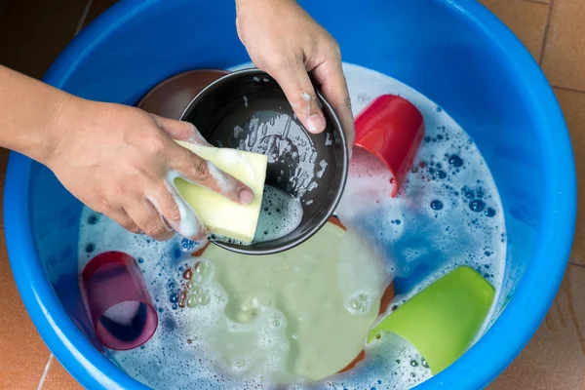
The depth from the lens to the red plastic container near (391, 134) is 36.1 in.
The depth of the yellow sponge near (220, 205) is 29.3 in.
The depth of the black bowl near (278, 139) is 33.7 in.
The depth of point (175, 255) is 37.2 in.
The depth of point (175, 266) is 37.0 in.
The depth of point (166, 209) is 28.0 in.
